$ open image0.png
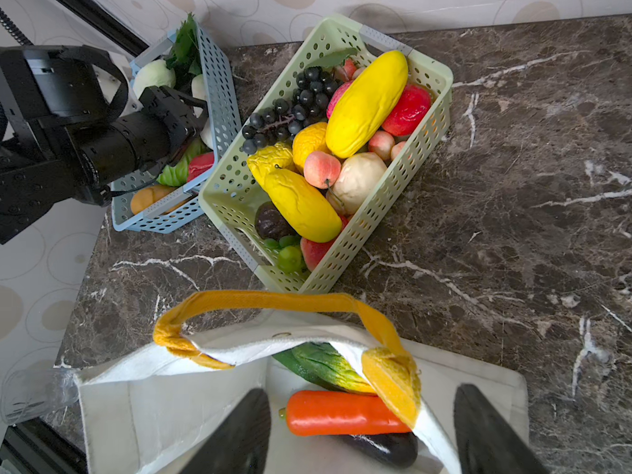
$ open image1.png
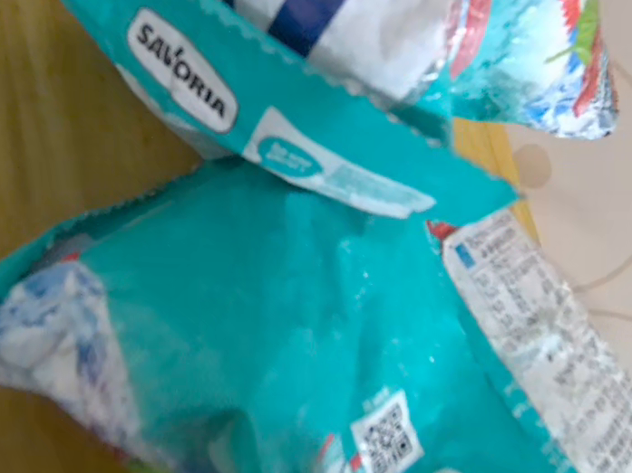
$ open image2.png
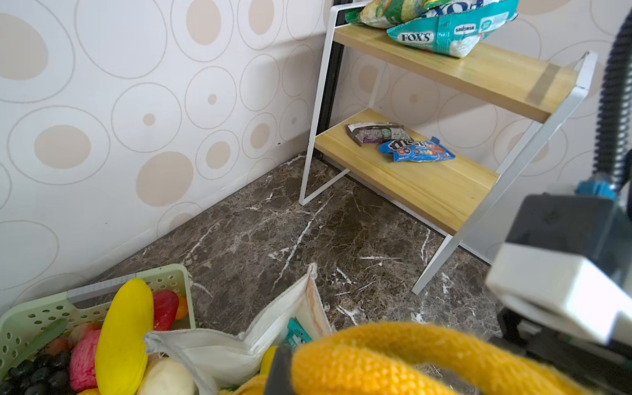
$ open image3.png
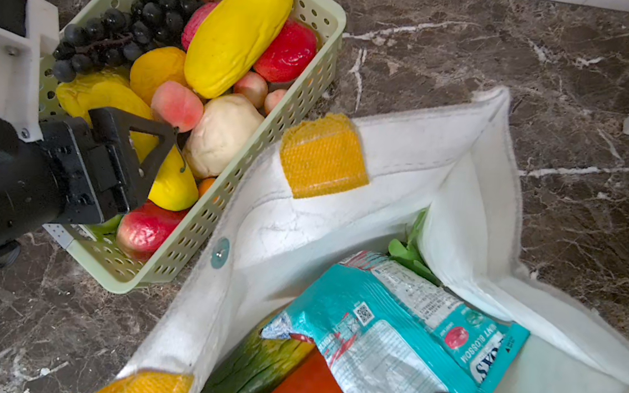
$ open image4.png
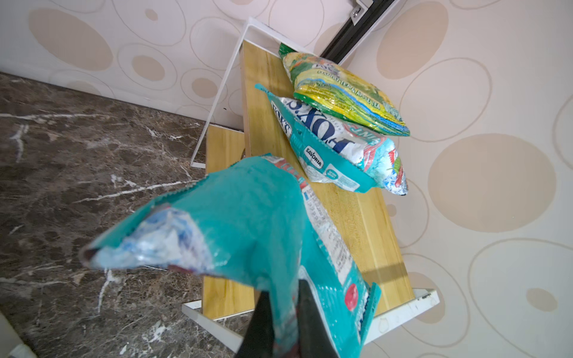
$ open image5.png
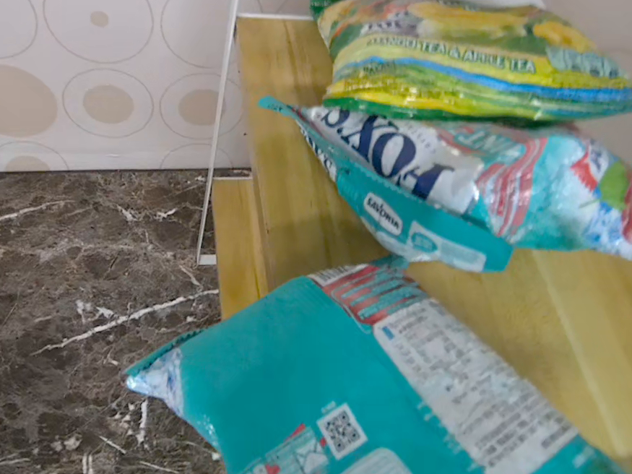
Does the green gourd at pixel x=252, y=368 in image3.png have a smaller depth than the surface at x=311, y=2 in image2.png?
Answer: yes
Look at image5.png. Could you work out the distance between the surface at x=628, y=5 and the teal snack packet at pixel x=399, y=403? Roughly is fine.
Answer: 30 cm
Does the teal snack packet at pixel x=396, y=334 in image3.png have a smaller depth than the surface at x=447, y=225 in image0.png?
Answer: yes
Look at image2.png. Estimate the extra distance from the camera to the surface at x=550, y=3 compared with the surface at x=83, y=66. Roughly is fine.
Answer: 10 cm
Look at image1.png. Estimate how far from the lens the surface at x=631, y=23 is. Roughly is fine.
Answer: 23 cm
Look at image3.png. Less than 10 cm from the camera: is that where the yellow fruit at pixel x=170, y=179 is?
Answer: no
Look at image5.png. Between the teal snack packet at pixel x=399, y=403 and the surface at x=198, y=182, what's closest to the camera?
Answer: the teal snack packet at pixel x=399, y=403
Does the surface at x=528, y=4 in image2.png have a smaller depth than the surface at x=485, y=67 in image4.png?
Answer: no
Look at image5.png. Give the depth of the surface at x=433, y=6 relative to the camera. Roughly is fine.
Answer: 24 cm
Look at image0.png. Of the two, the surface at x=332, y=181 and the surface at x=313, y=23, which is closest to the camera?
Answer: the surface at x=332, y=181
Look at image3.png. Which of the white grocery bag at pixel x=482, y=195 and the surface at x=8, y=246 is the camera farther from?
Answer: the surface at x=8, y=246
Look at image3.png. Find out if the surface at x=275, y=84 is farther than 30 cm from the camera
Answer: yes
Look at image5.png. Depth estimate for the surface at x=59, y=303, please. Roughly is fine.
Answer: 50 cm
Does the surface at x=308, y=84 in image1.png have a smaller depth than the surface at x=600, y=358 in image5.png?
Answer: yes
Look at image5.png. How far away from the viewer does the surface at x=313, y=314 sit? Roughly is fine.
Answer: 18 cm
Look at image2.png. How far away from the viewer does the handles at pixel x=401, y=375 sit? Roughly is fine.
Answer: 6 cm
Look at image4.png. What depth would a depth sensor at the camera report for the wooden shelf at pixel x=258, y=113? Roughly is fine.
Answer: 20 cm
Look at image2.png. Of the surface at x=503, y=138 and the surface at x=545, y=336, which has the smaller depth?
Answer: the surface at x=545, y=336
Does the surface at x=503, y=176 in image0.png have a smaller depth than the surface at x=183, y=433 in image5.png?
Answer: yes
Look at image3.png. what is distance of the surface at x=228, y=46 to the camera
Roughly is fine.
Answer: 31 cm
